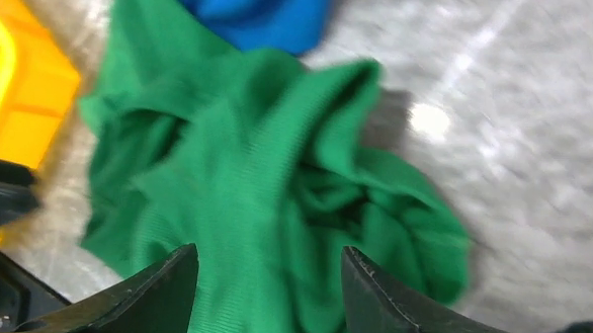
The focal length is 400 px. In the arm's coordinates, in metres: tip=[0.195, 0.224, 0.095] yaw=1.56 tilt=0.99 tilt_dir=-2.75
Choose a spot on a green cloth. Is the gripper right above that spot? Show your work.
Green cloth: pixel (229, 153)
Where the gripper would land: (299, 249)
Gap right in the picture ~ -0.035 m
Gap up in the picture ~ 0.044 m
Picture right, in the arm's axes = (cos(yaw), sin(yaw)) = (cos(1.56), sin(1.56)) = (0.011, 1.000)
Picture up, in the arm's axes = (-sin(yaw), cos(yaw)) = (-1.000, 0.011)
Move = gap right * picture right + gap up * picture up = -0.035 * (0.011, 1.000) + 0.044 * (-1.000, 0.011) = (-0.044, -0.035) m
Goal = tip + move = (0.195, 0.224) + (-0.044, -0.035) = (0.151, 0.189) m
Distance to move = sqrt((-0.044)**2 + (-0.035)**2) = 0.056 m
Lined up (within 0.02 m)? 0.056 >= 0.02, so no
